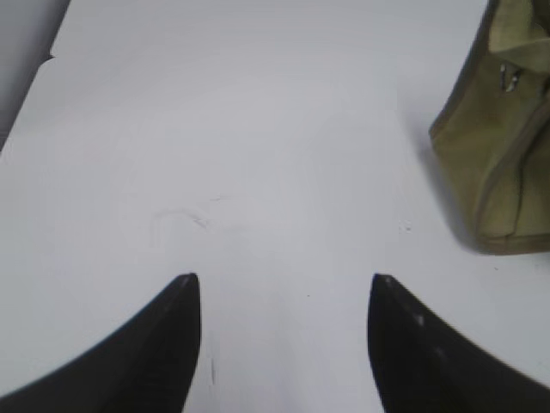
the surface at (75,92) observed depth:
630 millimetres
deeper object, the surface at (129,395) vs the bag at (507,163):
the bag at (507,163)
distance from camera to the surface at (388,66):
622 millimetres
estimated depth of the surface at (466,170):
420 millimetres
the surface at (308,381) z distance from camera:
338 millimetres
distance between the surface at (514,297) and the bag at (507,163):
122 millimetres
